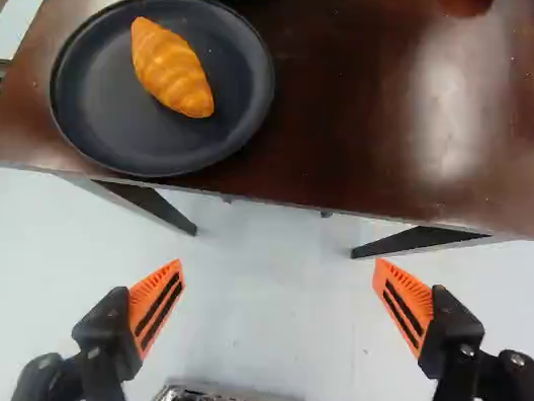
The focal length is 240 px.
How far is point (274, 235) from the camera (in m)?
0.927
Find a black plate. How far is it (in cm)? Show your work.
Pixel: (107, 116)
Endpoints: (51, 85), (273, 85)
Size in pixels = 273 - 51 = 222 px
True size ≈ 24.7 cm
Depth = focal length * true size / size in pixels = 240 * 24.7 / 222 = 26.7 cm
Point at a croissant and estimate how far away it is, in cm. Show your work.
Pixel: (168, 67)
Endpoints: (131, 31), (213, 113)
Size in pixels = sqrt((213 - 131)^2 + (113 - 31)^2) = 116 px
True size ≈ 12.4 cm
Depth = focal length * true size / size in pixels = 240 * 12.4 / 116 = 25.7 cm
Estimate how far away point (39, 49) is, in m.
0.283
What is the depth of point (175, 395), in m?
0.782
